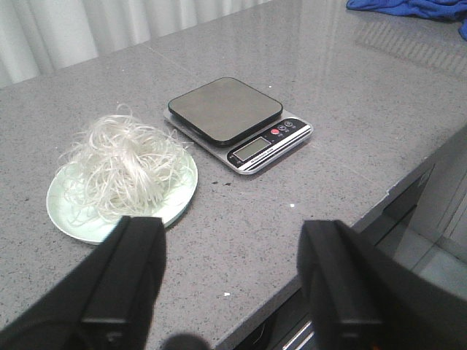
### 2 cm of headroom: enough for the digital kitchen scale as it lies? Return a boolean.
false

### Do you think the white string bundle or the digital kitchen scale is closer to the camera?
the white string bundle

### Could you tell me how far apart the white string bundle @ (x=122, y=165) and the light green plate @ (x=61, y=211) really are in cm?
roughly 10.0 cm

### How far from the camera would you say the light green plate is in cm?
roughly 42.8 cm

